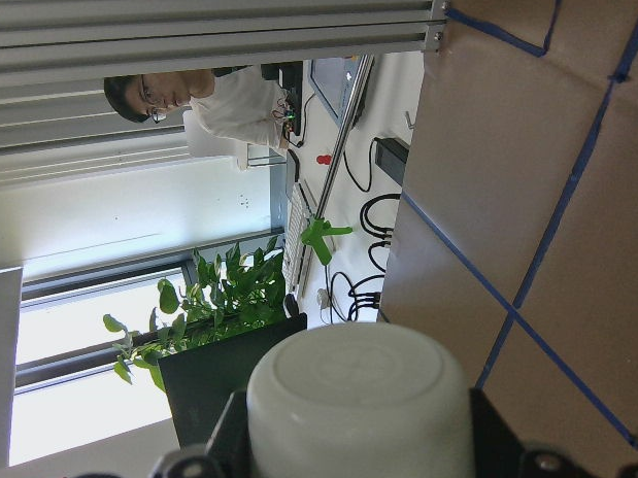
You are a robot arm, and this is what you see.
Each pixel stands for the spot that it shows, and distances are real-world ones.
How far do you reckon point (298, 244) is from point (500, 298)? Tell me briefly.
Best guess: 86.8 centimetres.
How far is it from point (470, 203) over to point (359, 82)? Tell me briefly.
Somewhere around 33.1 centimetres.
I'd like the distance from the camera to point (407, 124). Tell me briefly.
75.4 centimetres or so.
